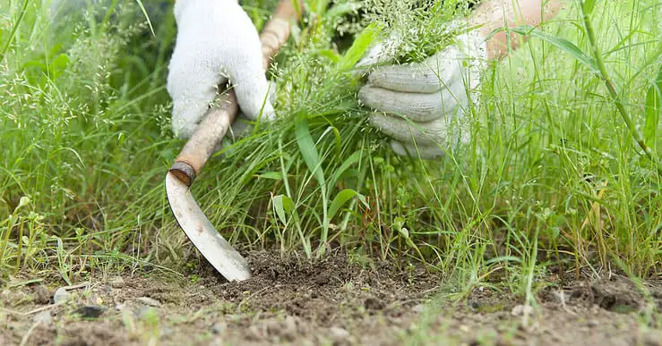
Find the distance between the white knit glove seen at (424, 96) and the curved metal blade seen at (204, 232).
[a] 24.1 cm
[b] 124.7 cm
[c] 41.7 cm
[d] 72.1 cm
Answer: [a]
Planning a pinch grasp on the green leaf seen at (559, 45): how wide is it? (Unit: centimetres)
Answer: 0.8 cm
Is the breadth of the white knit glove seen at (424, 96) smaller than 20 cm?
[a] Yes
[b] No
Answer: [a]
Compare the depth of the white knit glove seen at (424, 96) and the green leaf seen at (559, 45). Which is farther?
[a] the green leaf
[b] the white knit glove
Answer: [b]
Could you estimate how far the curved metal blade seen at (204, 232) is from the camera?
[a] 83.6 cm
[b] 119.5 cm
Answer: [a]
